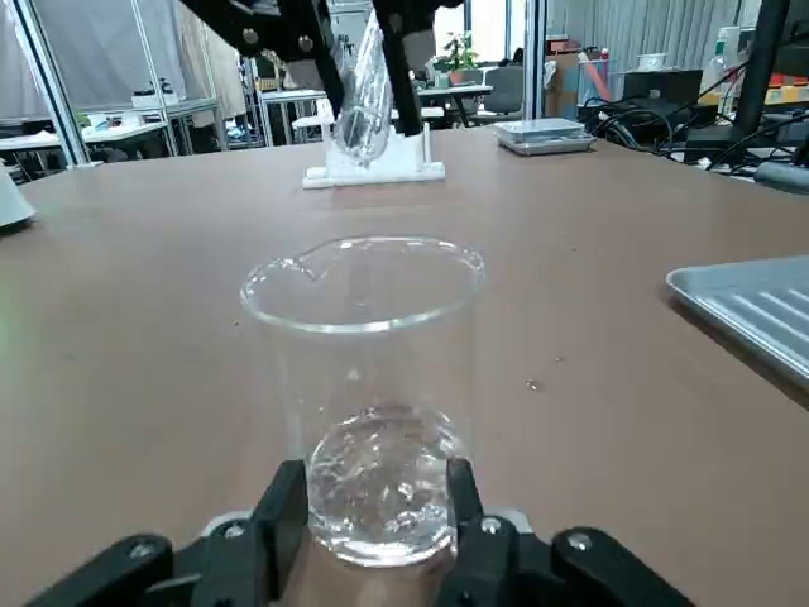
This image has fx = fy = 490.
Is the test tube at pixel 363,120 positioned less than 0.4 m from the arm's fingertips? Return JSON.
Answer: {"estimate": true}
